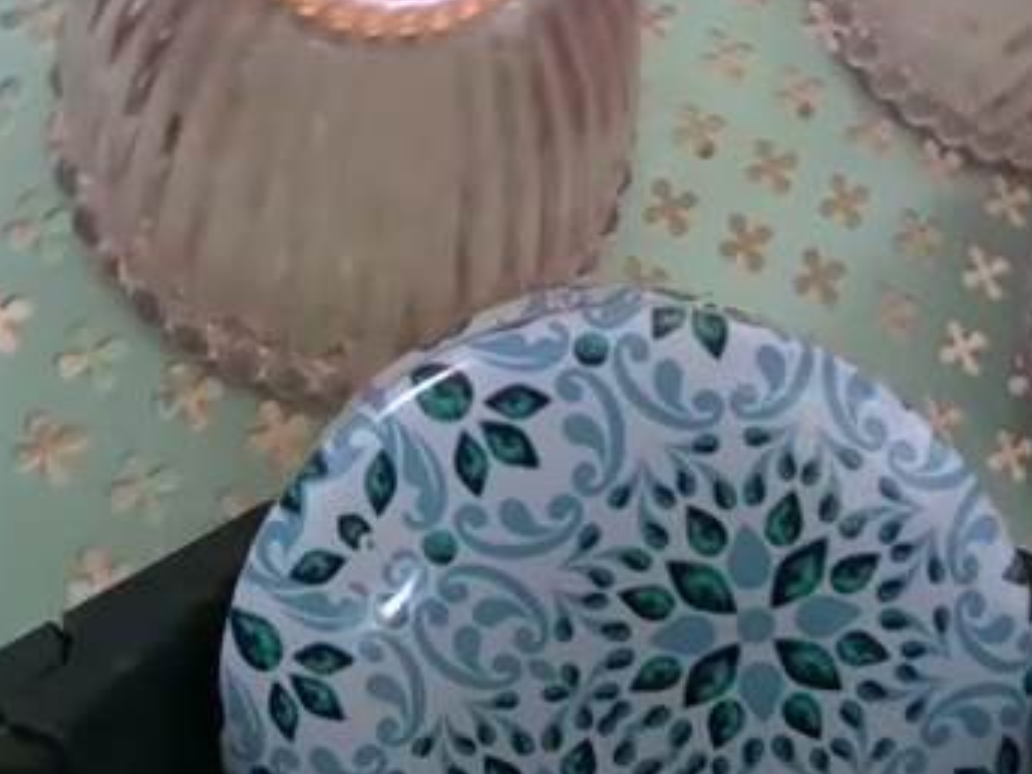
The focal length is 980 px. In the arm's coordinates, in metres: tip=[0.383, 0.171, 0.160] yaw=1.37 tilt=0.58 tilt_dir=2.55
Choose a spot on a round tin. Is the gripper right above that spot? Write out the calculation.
Round tin: at (633, 636)
Where the gripper would land: (594, 543)
Error right in the picture: about -0.009 m, ignoring height (the point only appears right of the landing spot because of the viewpoint)
Error up in the picture: about -0.007 m
Picture right, in the arm's axes = (cos(yaw), sin(yaw)) = (cos(1.37), sin(1.37)) = (0.199, 0.980)
Picture up, in the arm's axes = (-sin(yaw), cos(yaw)) = (-0.980, 0.199)
Move = error right * picture right + error up * picture up = -0.009 * (0.199, 0.980) + (-0.007) * (-0.980, 0.199) = (0.005, -0.010) m
Goal = tip + move = (0.383, 0.171) + (0.005, -0.010) = (0.388, 0.161) m
Length of the move = sqrt(0.005^2 + (-0.010)^2) = 0.011 m
Lined up (within 0.02 m)? 0.011 < 0.02, so yes
